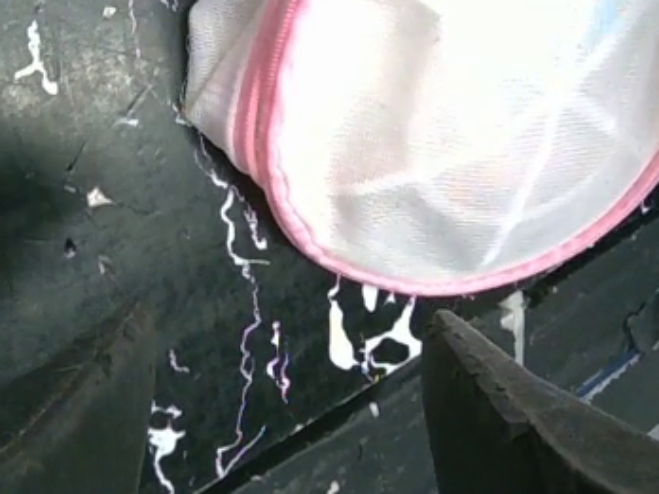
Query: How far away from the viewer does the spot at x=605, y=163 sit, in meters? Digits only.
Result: 0.251
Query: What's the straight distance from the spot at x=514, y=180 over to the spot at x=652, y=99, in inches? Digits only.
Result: 2.2
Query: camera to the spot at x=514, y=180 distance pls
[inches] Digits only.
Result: 9.2
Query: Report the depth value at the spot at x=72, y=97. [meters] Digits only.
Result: 0.180
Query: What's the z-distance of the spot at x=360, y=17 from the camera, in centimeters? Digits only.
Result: 18.1
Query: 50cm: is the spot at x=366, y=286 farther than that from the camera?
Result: No.
